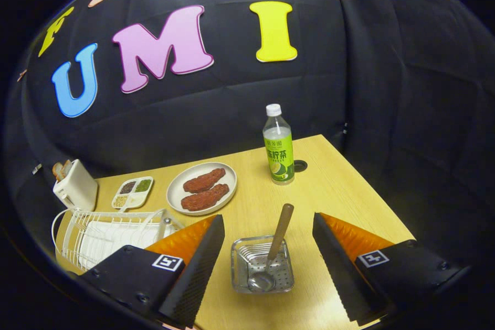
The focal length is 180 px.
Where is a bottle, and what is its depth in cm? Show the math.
Pixel: (278, 146)
Edge pixels: (265, 145), (292, 141)
Span in the image = √((292 − 265)² + (145 − 141)²) = 27 px
True span ≈ 5.5 cm
Depth = focal length × true span ÷ span in the image = 180 × 5.5 ÷ 27 = 36.7 cm
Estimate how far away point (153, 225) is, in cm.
31.5
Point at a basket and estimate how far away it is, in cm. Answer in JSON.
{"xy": [259, 265], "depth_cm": 22.1}
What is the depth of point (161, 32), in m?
0.411
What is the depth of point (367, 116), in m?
0.693
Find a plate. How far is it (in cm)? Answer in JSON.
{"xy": [178, 193], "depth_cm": 42.7}
